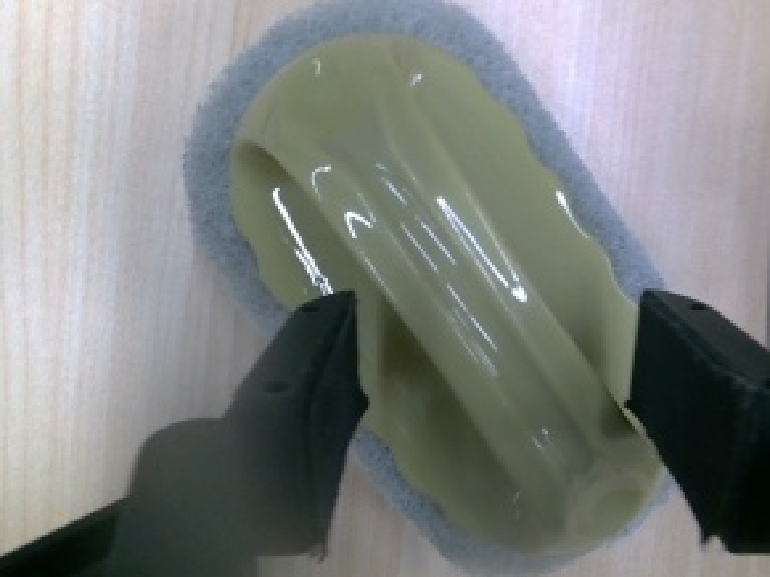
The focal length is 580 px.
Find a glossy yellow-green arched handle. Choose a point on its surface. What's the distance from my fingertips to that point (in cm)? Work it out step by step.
Where the fingertips would meet: pixel (491, 332), depth ≈ 11.2 cm
Glossy yellow-green arched handle: pixel (398, 199), depth ≈ 9.8 cm
Forward = object depth − fingertip depth = 9.8 − 11.2 = -1.4 cm
Right of the fingertips ≈ -1.7 cm
Down from the fingertips ≈ -2.3 cm
Distance = √(forward² + right² + down²) = √((-1.4)² + (-1.7)² + (-2.3)²) = 3.2 cm
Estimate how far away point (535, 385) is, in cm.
10.0
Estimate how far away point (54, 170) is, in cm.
13.8
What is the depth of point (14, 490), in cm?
14.6
